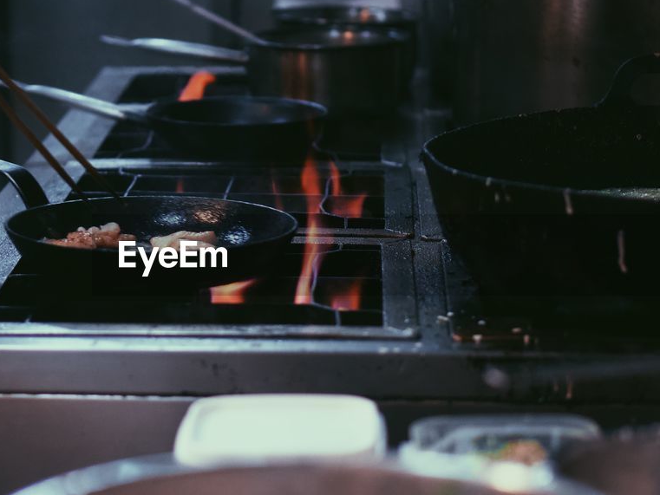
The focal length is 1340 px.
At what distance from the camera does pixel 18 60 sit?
14.1 ft

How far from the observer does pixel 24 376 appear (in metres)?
1.27

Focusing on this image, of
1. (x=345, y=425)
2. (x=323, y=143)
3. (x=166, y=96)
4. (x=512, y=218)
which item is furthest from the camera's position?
(x=166, y=96)

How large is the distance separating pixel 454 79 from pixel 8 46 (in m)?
2.62

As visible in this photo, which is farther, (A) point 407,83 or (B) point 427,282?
(A) point 407,83

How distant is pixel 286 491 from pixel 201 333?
22.2 inches

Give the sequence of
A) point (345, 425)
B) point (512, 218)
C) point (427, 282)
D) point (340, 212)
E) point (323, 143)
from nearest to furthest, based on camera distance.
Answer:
1. point (345, 425)
2. point (512, 218)
3. point (427, 282)
4. point (340, 212)
5. point (323, 143)

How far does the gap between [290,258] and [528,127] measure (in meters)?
0.32

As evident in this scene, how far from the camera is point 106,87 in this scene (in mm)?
2698

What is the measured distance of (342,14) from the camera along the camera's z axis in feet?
9.41

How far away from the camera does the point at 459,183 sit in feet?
4.21

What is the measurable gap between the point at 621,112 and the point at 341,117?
0.80 meters

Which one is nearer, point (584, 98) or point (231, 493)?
point (231, 493)

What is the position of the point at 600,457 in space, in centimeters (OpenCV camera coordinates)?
(17, 13, 85)

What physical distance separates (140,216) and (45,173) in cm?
39

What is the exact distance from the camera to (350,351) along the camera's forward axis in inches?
49.7

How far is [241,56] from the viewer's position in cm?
259

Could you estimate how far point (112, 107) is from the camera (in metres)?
2.20

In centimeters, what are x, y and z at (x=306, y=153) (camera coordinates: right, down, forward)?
(-4, -15, 211)

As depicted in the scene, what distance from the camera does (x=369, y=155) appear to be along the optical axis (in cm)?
217

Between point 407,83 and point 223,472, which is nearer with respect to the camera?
point 223,472

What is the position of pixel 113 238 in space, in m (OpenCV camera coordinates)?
(-0.25, -0.01, 1.50)

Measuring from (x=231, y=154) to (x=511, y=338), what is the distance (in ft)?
2.81
